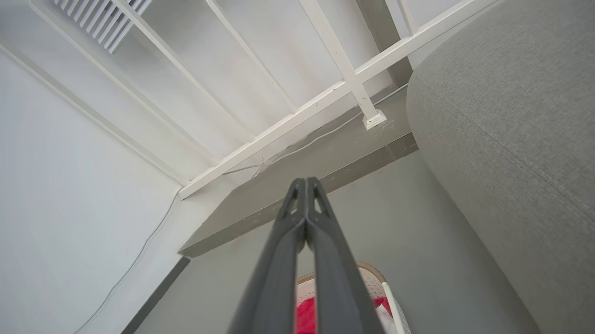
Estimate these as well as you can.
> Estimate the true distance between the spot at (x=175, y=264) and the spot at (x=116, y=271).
8.7 inches.
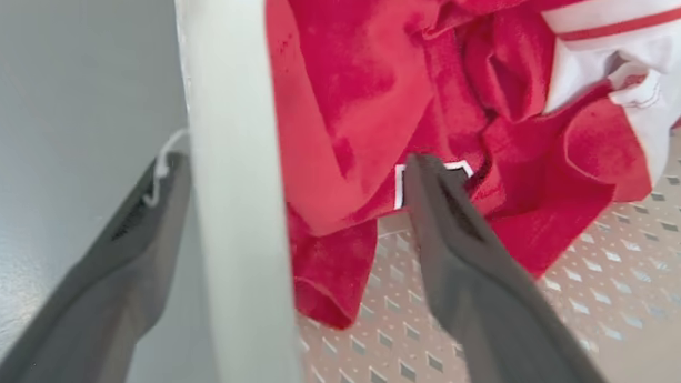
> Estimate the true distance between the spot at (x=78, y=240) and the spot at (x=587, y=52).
7.9 inches.
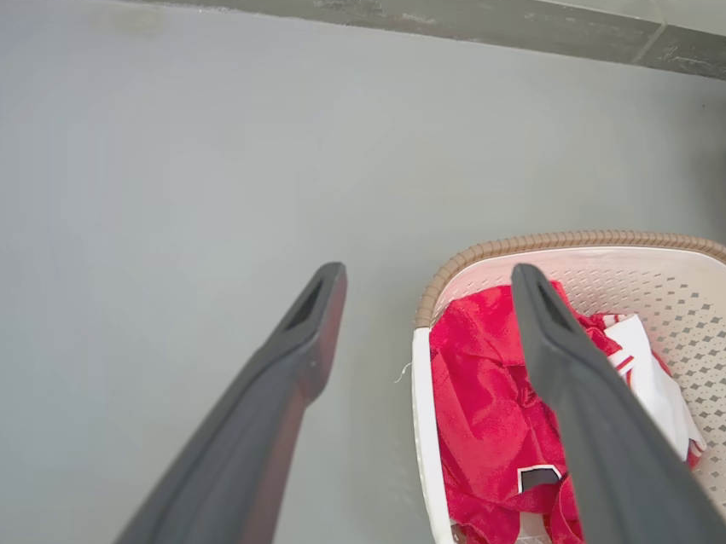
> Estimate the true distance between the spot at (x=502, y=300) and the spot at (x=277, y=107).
12.9 inches.
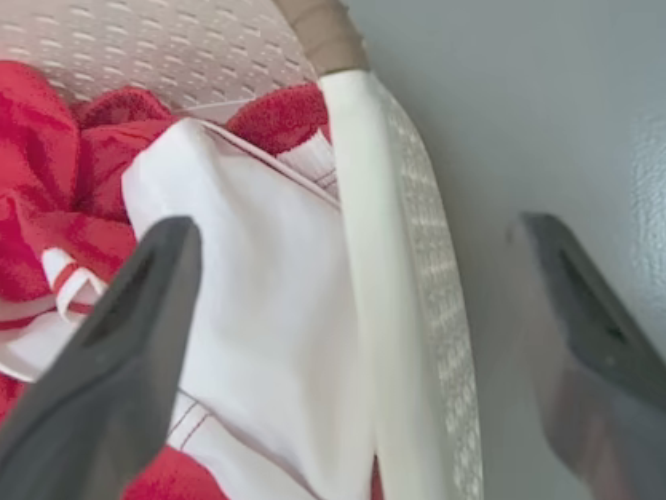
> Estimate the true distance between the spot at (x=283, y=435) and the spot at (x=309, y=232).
2.2 inches.
